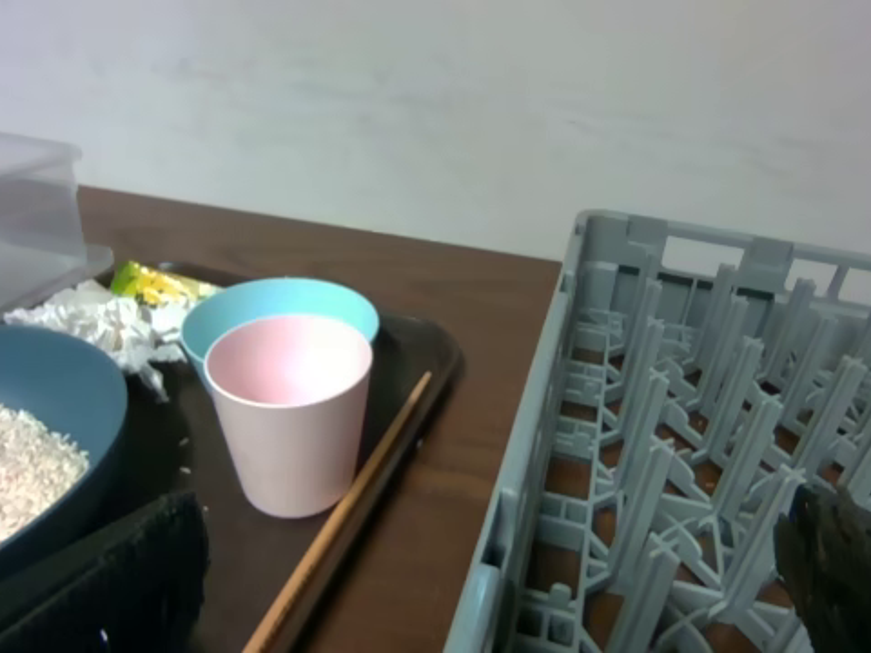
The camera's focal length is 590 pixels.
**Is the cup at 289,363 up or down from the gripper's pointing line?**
down

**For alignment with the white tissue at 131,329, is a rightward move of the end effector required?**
nope

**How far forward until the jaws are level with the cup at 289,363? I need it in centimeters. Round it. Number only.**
20

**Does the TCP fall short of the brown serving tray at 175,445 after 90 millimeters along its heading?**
yep

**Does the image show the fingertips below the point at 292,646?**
nope

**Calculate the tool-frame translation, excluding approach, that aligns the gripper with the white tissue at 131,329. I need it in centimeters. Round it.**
22 to the left, then 9 down

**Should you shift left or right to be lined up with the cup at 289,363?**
left

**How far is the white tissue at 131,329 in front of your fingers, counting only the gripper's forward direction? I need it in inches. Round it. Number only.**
10

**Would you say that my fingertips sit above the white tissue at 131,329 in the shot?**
nope

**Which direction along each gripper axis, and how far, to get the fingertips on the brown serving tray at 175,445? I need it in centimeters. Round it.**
17 to the left, then 13 down, then 20 forward

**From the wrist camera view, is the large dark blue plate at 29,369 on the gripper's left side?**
yep

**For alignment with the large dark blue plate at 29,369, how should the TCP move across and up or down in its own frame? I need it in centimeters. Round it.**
25 to the left, then 9 down

